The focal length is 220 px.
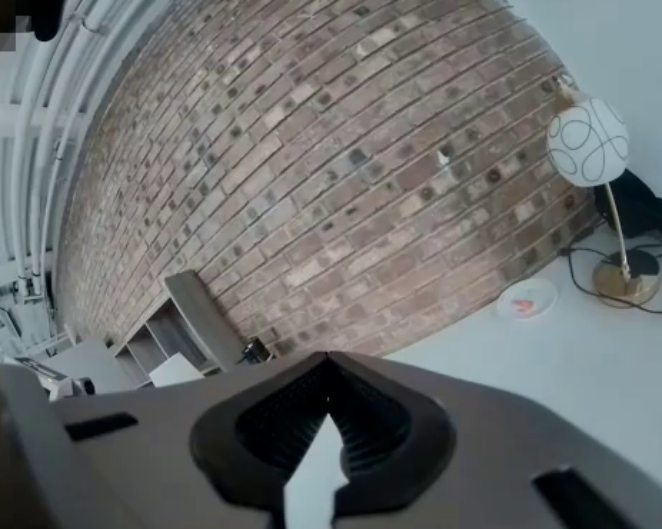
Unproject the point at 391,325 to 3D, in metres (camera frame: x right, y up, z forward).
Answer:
(0.170, -0.174, 0.598)

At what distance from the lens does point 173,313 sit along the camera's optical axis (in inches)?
30.53

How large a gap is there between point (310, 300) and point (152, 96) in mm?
1031

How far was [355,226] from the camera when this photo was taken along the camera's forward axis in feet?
1.794

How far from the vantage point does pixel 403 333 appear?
596 millimetres

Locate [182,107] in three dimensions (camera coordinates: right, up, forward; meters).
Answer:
(-0.531, 0.546, 0.562)

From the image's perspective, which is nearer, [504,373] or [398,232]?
[504,373]

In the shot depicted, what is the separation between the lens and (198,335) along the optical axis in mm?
611

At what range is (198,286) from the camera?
703 millimetres

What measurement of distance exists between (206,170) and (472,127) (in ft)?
2.542

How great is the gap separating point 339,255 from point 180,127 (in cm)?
71.3

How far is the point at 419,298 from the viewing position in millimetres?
558

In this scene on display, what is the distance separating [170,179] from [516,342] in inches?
43.85

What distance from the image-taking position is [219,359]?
0.628m

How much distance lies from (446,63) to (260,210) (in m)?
0.646

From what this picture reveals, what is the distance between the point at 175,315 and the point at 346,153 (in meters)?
0.889

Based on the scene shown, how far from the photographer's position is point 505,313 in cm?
43.6

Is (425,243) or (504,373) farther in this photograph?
(425,243)

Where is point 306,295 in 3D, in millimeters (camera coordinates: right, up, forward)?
(-71, -91, 632)

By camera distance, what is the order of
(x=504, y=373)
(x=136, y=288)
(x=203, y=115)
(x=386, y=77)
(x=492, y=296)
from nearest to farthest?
1. (x=504, y=373)
2. (x=386, y=77)
3. (x=492, y=296)
4. (x=203, y=115)
5. (x=136, y=288)

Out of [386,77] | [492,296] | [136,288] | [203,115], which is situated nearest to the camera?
[386,77]

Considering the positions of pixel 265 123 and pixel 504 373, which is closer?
pixel 504 373

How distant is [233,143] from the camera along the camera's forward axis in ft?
1.828
